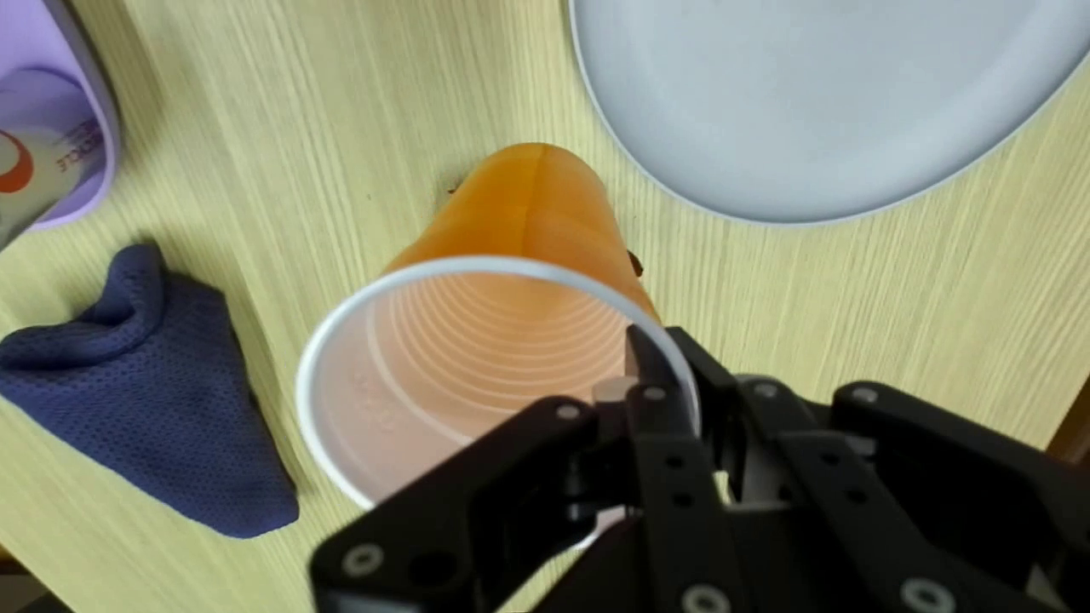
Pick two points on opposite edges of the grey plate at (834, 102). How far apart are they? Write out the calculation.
Physical span ~ 22.9 cm
Opposite edges: (599, 112), (1035, 112)
Apparent span = 1035 - 599 = 436 px
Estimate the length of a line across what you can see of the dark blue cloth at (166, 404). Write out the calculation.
Physical span ~ 12.2 cm
Opposite edges: (116, 473), (230, 319)
Apparent span = sqrt((230 - 116)**2 + (473 - 319)**2) = 192 px
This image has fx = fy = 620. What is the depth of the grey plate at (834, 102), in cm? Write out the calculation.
Depth = focal length * physical span / apparent span = 620 * 22.9 / 436 = 32.6 cm
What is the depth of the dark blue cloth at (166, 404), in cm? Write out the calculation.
Depth = focal length * physical span / apparent span = 620 * 12.2 / 192 = 39.4 cm
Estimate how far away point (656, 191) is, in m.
0.359
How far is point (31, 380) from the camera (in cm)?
35.3
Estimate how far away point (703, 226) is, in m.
0.373
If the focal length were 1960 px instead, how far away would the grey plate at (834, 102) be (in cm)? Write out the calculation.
Depth = focal length * physical span / apparent span = 1960 * 22.9 / 436 = 102.9 cm
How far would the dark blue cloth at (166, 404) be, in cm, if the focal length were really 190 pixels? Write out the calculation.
Depth = focal length * physical span / apparent span = 190 * 12.2 / 192 = 12.1 cm
